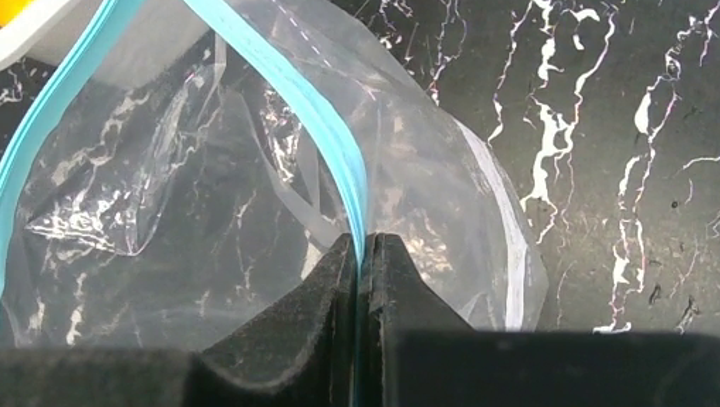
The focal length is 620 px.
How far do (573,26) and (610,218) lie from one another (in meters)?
0.13

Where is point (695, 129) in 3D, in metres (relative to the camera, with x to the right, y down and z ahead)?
(0.211, -0.047, 0.371)

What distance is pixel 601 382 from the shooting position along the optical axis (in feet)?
0.11

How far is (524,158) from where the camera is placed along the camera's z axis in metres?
0.40

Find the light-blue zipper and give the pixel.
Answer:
(320, 133)

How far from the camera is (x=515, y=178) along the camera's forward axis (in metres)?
0.40

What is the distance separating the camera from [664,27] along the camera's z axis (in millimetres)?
384

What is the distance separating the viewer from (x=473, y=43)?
416 millimetres

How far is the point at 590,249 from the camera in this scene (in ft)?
1.24

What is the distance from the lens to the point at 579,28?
398 mm

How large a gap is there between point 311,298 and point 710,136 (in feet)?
1.16

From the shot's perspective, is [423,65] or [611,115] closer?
[611,115]

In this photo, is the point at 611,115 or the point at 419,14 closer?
the point at 611,115

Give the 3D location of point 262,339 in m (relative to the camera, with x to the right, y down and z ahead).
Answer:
(-0.013, 0.018, 0.085)

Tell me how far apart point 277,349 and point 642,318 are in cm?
34.1

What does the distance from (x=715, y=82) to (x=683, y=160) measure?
0.179 ft

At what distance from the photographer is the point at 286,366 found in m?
0.07

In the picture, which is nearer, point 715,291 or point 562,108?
point 715,291
